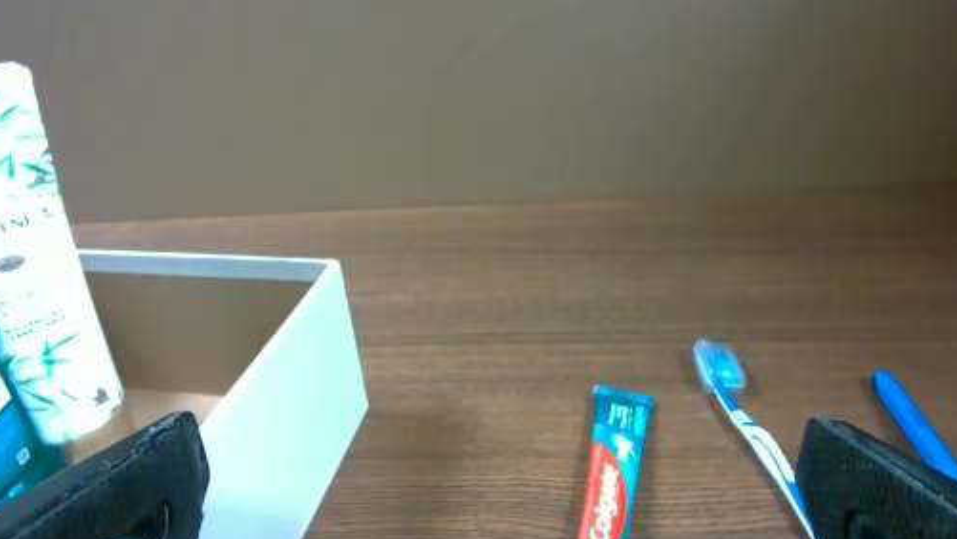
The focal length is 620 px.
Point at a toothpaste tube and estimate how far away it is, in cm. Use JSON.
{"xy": [623, 408], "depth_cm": 34.8}
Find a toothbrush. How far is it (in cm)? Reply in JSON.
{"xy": [721, 371], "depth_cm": 37.2}
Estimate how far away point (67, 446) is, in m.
0.316
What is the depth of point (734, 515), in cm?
29.3
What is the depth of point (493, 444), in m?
0.341
